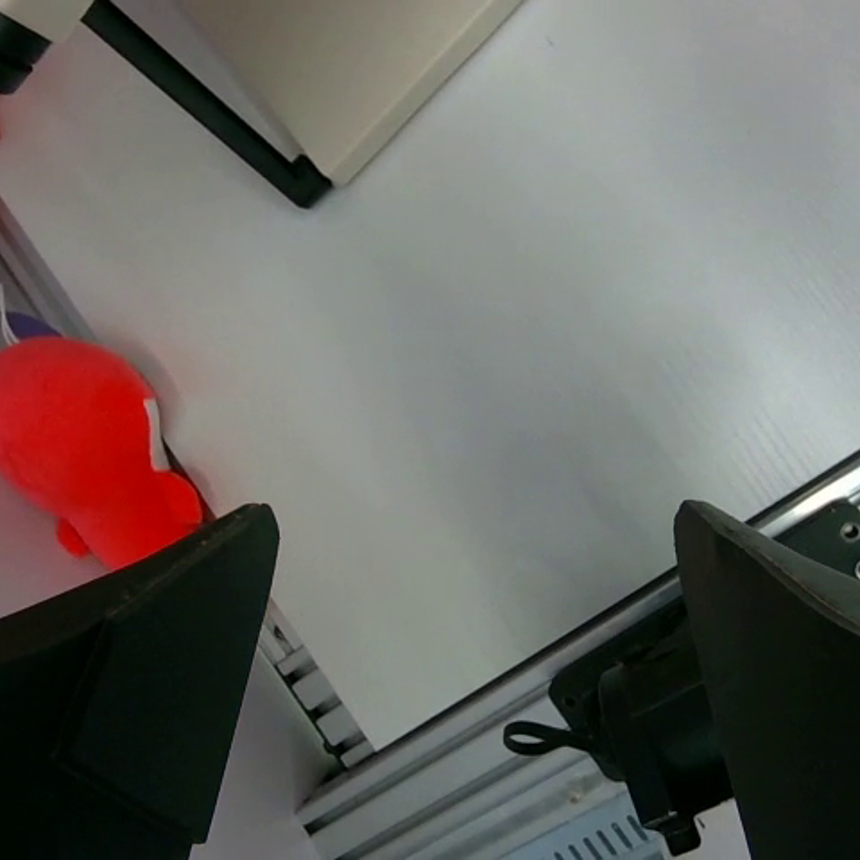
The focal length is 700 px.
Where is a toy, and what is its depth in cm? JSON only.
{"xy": [67, 420], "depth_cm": 40.9}
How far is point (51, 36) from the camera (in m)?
0.219
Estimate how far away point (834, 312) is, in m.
0.353
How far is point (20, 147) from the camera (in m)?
0.489
